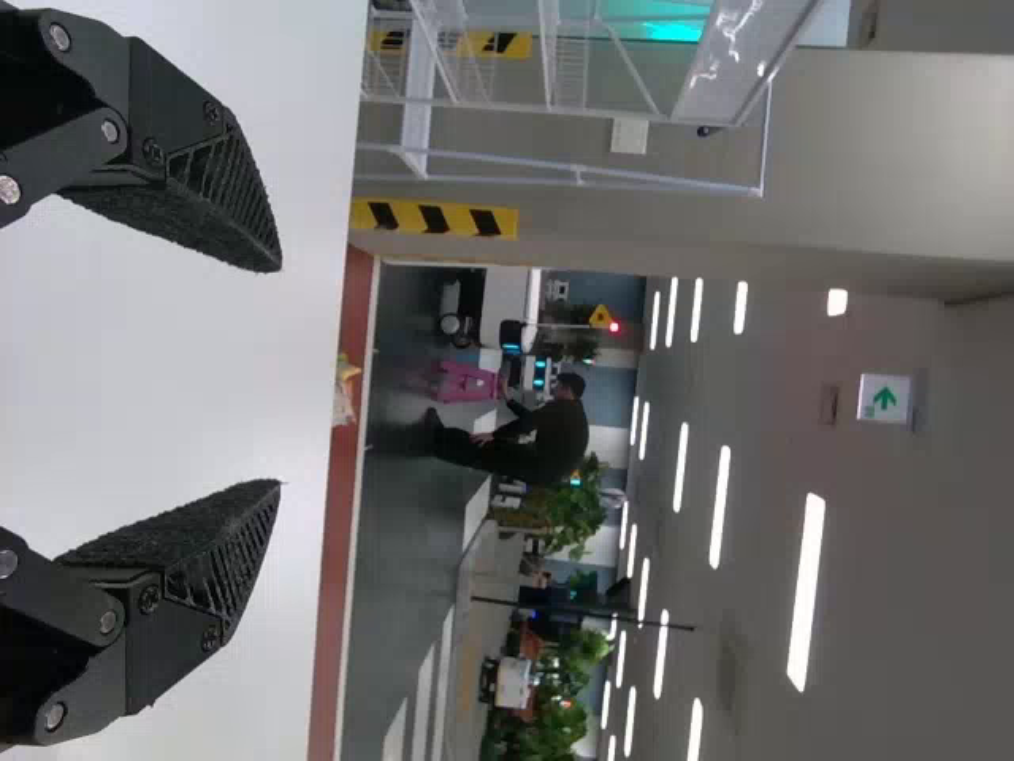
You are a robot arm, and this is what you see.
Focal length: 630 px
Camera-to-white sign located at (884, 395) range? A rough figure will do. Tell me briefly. Approximately 3.0 meters.
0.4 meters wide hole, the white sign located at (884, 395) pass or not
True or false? true
